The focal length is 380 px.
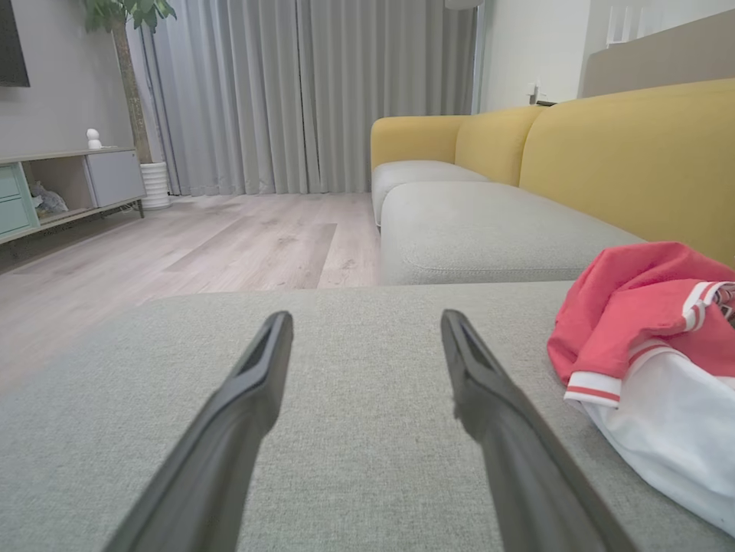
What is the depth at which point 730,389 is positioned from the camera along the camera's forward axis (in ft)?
0.61

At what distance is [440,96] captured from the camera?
3505mm

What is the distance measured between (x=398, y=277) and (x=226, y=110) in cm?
344.3

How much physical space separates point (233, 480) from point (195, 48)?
414.0 centimetres

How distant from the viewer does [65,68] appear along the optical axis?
2418mm

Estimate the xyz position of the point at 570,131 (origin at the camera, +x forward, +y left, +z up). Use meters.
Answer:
(1.260, -0.676, 0.482)

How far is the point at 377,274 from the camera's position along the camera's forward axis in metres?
1.58

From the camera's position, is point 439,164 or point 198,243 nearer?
point 198,243

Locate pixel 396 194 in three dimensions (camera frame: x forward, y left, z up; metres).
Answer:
(1.463, -0.111, 0.314)

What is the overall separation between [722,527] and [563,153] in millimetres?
1338

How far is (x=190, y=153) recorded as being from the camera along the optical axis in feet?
11.82

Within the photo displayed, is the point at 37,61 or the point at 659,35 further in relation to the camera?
the point at 37,61

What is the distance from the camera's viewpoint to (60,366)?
0.34 m

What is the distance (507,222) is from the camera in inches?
32.88

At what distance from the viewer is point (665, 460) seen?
0.633ft

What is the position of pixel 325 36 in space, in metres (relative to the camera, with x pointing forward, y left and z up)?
(3.322, 0.365, 2.094)

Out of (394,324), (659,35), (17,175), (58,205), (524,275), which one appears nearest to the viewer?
(394,324)

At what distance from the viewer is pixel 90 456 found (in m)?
0.23

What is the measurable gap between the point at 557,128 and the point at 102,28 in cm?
331.7

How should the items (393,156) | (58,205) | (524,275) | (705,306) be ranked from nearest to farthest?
(705,306) → (524,275) → (58,205) → (393,156)

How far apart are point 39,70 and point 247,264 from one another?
76.61 inches

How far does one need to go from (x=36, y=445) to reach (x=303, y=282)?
1261 mm

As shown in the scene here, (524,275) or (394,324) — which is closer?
(394,324)
